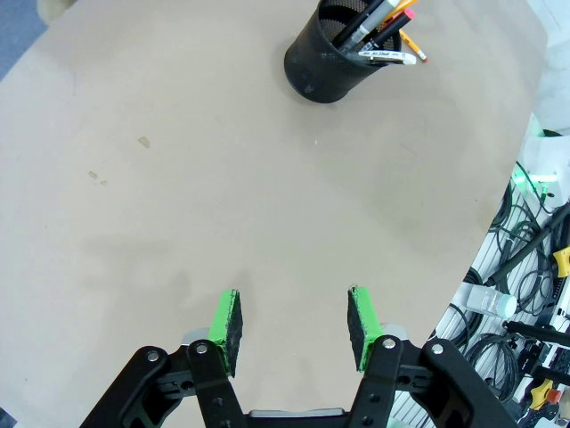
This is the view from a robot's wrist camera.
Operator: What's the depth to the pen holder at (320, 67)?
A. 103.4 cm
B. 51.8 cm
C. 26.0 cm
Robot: C
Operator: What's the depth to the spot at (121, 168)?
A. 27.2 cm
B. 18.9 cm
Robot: A
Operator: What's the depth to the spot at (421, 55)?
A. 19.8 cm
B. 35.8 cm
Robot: B
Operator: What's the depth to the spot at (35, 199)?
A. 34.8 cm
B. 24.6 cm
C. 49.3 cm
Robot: B
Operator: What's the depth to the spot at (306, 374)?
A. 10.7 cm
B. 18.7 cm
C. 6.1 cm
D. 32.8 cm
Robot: D
